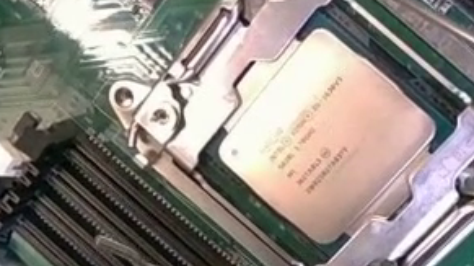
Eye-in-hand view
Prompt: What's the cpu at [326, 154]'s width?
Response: Approximately 4.3cm

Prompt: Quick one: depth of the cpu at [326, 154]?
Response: Approximately 15.7cm

